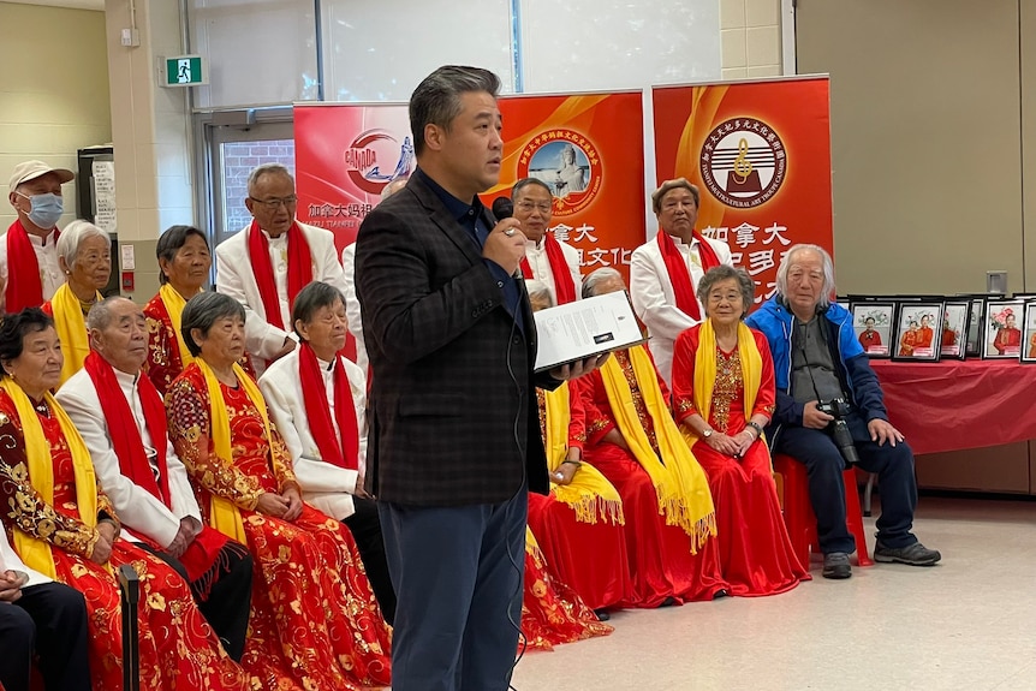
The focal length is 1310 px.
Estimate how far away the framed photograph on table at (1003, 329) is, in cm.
584.8
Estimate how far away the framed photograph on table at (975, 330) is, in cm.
592.6
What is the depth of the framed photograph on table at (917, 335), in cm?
600.0
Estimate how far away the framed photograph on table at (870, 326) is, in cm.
612.1
